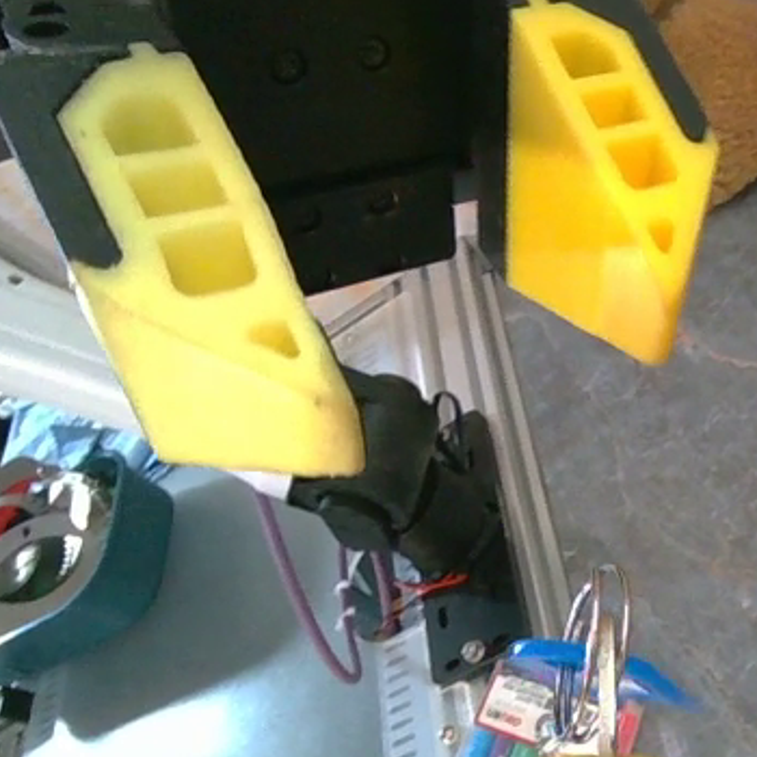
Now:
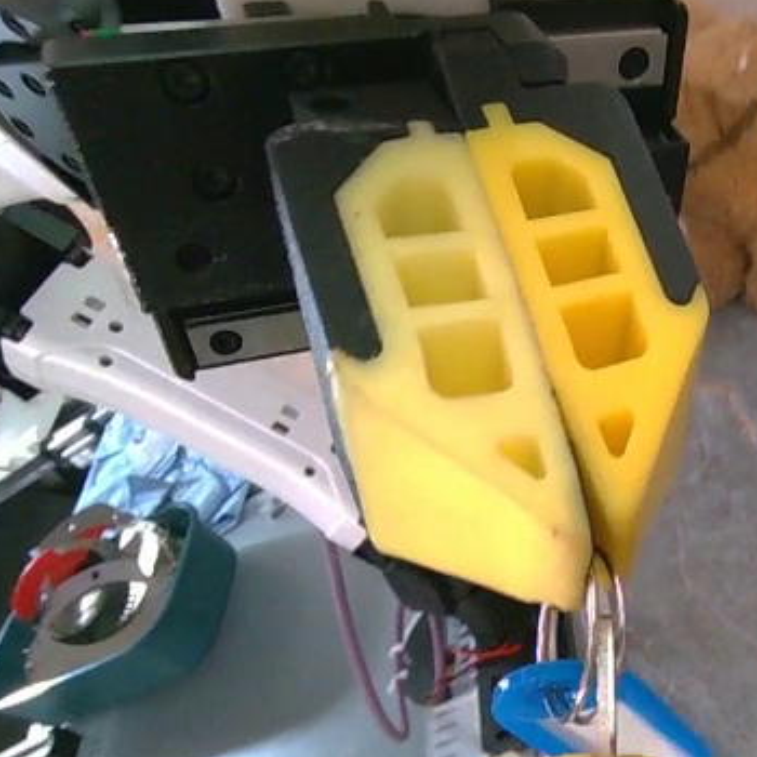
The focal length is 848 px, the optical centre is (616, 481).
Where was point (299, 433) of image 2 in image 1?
hidden
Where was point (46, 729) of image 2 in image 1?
out of view
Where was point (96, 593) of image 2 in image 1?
[30, 550]
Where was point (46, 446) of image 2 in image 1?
out of view
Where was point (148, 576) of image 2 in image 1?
[82, 529]
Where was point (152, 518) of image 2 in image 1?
[79, 468]
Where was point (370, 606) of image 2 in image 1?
[310, 548]
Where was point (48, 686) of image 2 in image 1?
out of view
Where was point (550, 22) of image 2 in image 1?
moved
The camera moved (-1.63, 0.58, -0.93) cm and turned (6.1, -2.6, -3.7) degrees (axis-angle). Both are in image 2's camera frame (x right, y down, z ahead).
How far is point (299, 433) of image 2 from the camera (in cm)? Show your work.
Same point in image 1: hidden, so can't triangulate
Depth ≈ 44.3 cm
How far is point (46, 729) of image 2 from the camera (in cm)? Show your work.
Same point in image 1: out of view, so can't triangulate
Depth ≈ 73.4 cm
